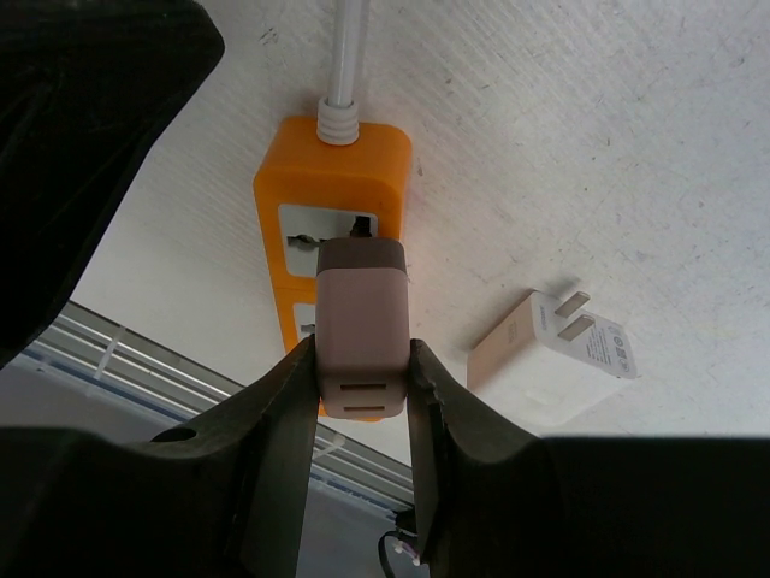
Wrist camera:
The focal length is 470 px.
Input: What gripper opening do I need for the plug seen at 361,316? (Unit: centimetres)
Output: ~2.5 centimetres.
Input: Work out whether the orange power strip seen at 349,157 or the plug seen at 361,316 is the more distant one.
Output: The orange power strip.
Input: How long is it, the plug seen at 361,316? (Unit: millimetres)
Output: ~57 millimetres.
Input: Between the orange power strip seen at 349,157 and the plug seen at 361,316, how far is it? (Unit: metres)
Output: ~0.054 metres.
